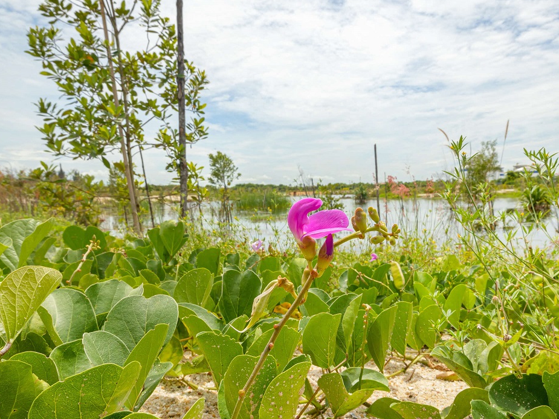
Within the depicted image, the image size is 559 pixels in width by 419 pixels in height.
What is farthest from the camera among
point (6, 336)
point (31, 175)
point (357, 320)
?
point (31, 175)

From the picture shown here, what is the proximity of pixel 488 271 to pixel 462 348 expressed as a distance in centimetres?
38

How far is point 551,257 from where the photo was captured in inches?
83.1

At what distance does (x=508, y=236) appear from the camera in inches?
50.1

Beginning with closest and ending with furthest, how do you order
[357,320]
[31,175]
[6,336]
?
[6,336] → [357,320] → [31,175]

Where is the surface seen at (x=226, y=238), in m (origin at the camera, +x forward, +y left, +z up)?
(4.62, 0.57, -0.35)

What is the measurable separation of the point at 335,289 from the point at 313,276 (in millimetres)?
1269

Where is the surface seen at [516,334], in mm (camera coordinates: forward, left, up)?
(966, -617, -324)

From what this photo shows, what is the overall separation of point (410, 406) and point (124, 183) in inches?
199

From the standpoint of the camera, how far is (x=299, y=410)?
1040 millimetres

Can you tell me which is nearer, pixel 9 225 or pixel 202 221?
pixel 9 225

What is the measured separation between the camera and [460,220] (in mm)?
1332

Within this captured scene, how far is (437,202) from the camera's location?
18.6 ft

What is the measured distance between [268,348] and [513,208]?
60.2 inches

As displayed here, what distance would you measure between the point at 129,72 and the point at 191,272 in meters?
4.32

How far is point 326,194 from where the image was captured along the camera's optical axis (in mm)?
6875

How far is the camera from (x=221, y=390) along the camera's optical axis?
0.70 meters

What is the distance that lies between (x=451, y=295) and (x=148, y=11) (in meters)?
4.77

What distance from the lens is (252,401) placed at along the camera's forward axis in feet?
2.17

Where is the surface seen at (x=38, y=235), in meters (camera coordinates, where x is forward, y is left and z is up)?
(1.50, 0.83, -0.10)

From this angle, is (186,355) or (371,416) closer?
(371,416)

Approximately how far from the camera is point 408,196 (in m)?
5.43

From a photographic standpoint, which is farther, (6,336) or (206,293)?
(206,293)
